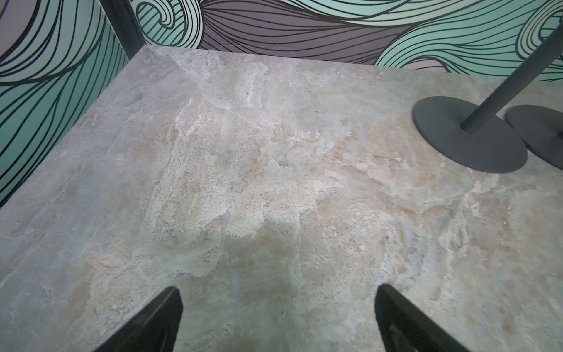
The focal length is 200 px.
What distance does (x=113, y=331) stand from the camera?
133 mm

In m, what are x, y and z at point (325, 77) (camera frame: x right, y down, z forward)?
(0.080, -0.163, 0.335)

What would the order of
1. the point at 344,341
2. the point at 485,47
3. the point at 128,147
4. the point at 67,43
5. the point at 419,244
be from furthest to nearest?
the point at 485,47 → the point at 67,43 → the point at 128,147 → the point at 419,244 → the point at 344,341

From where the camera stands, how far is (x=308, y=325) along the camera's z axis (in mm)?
144

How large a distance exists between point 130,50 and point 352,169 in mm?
441

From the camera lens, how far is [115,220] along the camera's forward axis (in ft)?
0.575

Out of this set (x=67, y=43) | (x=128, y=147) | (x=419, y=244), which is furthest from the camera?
(x=67, y=43)

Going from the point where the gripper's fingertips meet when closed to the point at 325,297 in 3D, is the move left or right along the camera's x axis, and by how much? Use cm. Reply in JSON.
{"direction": "right", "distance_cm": 3.7}

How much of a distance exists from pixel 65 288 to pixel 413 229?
0.293m

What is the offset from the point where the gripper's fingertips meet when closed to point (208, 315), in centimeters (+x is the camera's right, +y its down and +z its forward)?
(-5.0, 4.2, 4.8)

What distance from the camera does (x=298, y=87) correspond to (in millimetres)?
315

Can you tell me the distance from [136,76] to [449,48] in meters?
0.537

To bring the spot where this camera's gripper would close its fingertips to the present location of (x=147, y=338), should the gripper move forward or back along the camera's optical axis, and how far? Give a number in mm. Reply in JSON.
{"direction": "back", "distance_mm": 26}

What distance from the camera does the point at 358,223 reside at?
0.624 ft

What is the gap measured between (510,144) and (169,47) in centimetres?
54.1

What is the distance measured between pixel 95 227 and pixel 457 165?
1.285 ft

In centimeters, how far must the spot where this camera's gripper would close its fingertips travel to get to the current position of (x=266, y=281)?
6.8

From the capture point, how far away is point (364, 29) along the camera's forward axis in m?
0.346

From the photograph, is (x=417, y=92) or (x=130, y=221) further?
(x=417, y=92)

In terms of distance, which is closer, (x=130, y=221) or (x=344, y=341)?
(x=344, y=341)

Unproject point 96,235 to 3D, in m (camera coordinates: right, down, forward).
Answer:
(-0.153, 0.044, 0.167)

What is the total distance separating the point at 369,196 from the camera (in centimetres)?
20.8

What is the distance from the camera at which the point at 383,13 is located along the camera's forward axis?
0.329 metres

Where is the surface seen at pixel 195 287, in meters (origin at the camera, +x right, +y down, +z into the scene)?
(-0.064, 0.077, 0.152)

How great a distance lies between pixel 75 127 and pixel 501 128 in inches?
22.25

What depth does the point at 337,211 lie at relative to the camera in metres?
0.196

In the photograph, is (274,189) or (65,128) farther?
(65,128)
